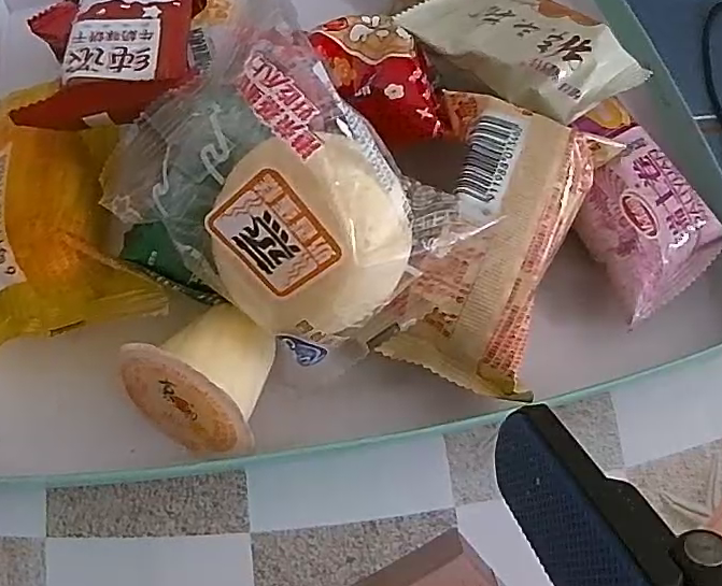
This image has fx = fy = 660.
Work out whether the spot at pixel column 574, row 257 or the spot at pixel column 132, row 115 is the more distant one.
The spot at pixel column 574, row 257 is further.

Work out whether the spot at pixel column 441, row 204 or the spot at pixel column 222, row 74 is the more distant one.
The spot at pixel column 441, row 204 is further.

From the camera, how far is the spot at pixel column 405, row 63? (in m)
0.214 m or so.

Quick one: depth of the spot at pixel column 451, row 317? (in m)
0.195 m.

